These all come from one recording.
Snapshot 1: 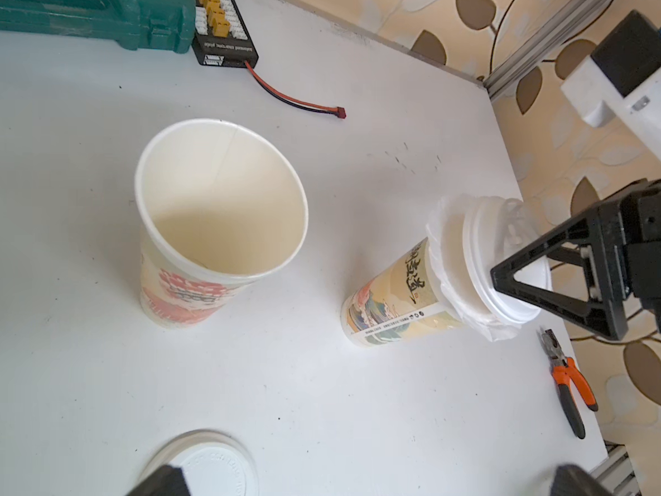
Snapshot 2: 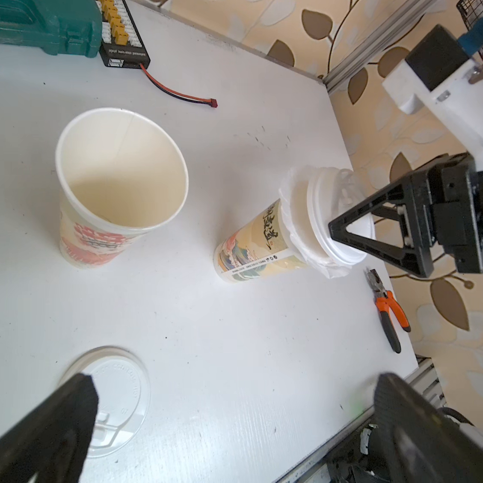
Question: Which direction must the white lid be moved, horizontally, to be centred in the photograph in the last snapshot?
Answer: right

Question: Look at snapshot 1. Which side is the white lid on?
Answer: left

